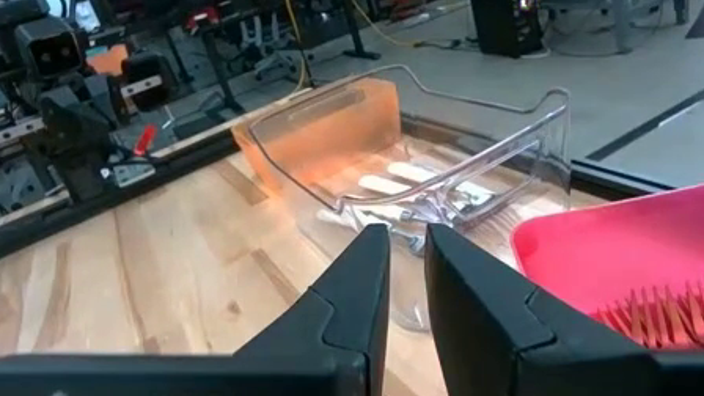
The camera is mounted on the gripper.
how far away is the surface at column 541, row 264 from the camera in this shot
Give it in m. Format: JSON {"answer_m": 0.28}
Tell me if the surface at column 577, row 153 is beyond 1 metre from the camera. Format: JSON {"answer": true}
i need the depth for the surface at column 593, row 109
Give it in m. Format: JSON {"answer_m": 2.50}
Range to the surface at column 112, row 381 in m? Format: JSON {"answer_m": 0.04}
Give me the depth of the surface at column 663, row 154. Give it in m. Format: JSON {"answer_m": 1.98}
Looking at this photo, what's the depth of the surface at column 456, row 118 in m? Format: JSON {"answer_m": 0.58}
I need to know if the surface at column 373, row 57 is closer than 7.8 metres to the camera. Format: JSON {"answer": true}
